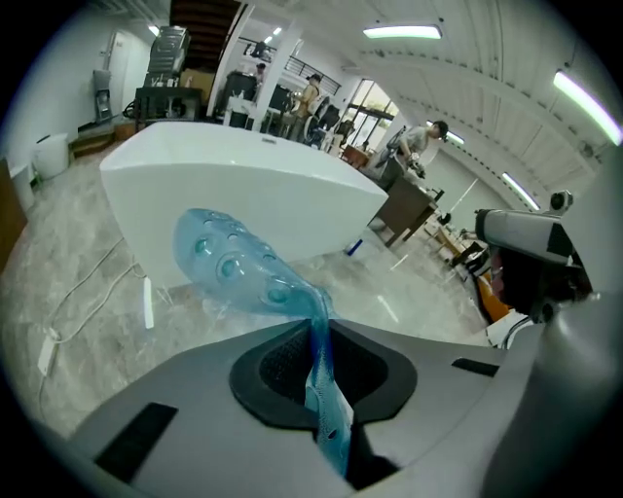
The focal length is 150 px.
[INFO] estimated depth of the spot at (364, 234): 1.7 m
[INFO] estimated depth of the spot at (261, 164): 0.4 m
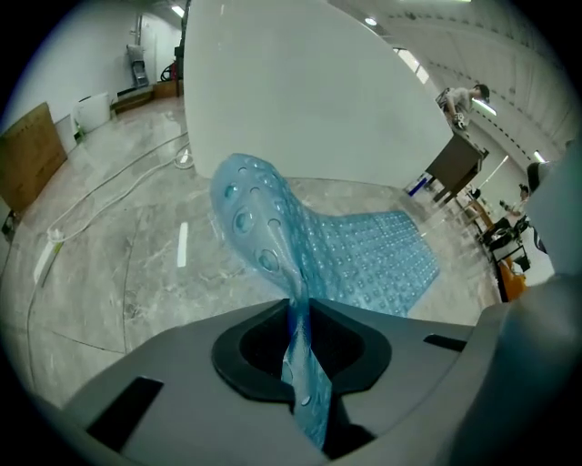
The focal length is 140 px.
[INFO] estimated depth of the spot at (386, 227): 0.5 m
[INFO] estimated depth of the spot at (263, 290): 0.3 m
